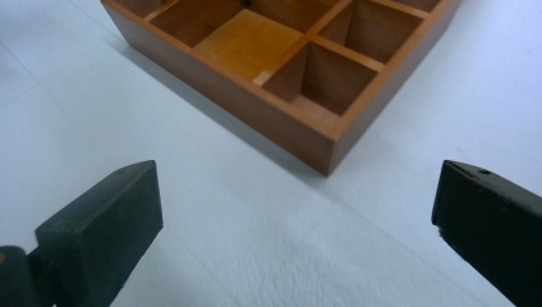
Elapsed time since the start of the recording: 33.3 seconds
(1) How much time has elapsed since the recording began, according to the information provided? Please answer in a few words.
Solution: 33.3 seconds
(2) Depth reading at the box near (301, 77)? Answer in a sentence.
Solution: By my estimate, the box near (301, 77) is 0.221 m from the camera.
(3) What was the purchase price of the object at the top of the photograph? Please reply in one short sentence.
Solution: The price cannot be determined from the photograph.
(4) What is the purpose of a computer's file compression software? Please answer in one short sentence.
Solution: It reduces the size of files so that they occupy less storage space.
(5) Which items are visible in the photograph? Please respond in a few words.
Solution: A compartmented wooden tray, two gripper fingers and a pale surface.
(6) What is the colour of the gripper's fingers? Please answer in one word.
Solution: Black
